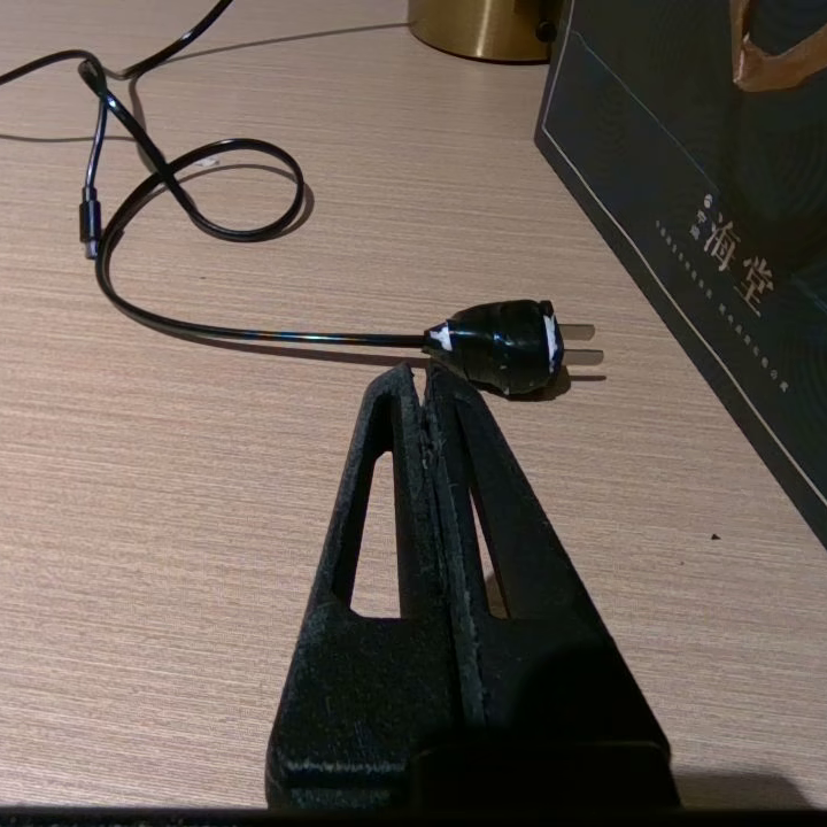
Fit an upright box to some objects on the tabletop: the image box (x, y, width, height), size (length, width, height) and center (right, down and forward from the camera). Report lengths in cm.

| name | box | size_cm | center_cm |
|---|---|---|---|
| black power plug | [423, 300, 180, 96] | [5.7, 2.3, 2.3] | [3.3, -2.0, 25.7] |

